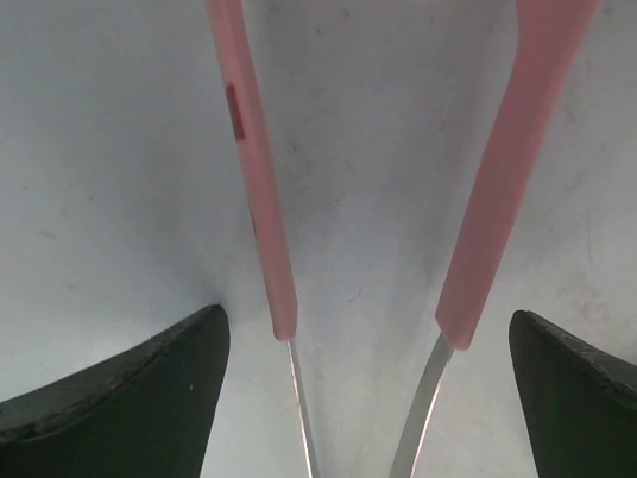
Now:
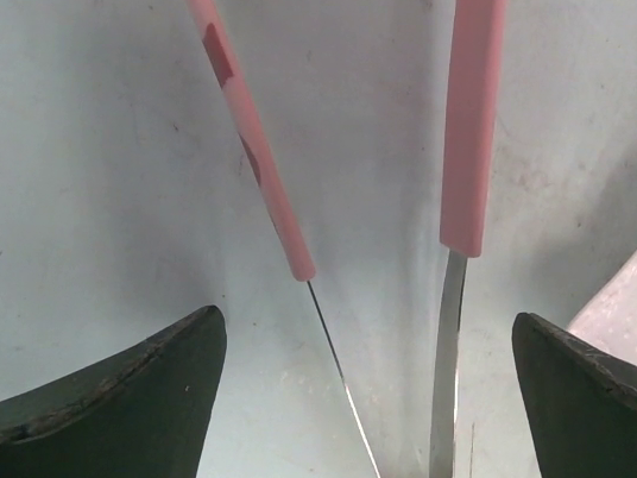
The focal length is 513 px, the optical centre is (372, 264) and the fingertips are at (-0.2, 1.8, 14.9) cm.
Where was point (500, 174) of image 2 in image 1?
[567, 295]
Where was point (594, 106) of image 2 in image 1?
out of view
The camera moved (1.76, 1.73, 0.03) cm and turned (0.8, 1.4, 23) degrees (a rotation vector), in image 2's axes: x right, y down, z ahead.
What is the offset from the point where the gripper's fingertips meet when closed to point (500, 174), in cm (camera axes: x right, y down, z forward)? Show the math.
Same point in image 1: (567, 295)
Lens distortion: small
Corrected for the turn = (567, 295) rotated by (-0.8, -1.4, -23) degrees = (551, 226)
Parallax in y = 226 - 174 = 52 px
Pixels from centre = 226 - 264 = -38 px
Depth = (focal length × move down - pixels from centre × move ahead) / parallax = (513 × 1.73 - (-38) × 0.03) / 52 = (887.49 - (-1.14)) / 52 = 888.63 / 52 = 17.1 cm
Right of the camera = (x - centre x) × depth / focal length = (500 - 372) × 17.1 / 513 = 4.3 cm
Down from the camera = (y - centre y) × depth / focal length = (174 - 264) × 17.1 / 513 = -3.0 cm
Offset = (right, down, depth) - fingertips = (4.3, -3.0, 17.1) - (-0.2, 1.8, 14.9) = (4.5, -4.8, 2.2) cm
Between the fingers? no
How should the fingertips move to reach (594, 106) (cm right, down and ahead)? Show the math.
Same point in image 1: out of view, so can't triangulate
Estimated depth ≈ 18.2 cm
Right of the camera = (x - centre x) × depth / focal length = (594 - 372) × 18.2 / 513 = 7.9 cm
Down from the camera = (y - centre y) × depth / focal length = (106 - 264) × 18.2 / 513 = -5.6 cm
Offset = (right, down, depth) - fingertips = (7.9, -5.6, 18.2) - (-0.2, 1.8, 14.9) = (8.1, -7.4, 3.3) cm
Between the fingers? no
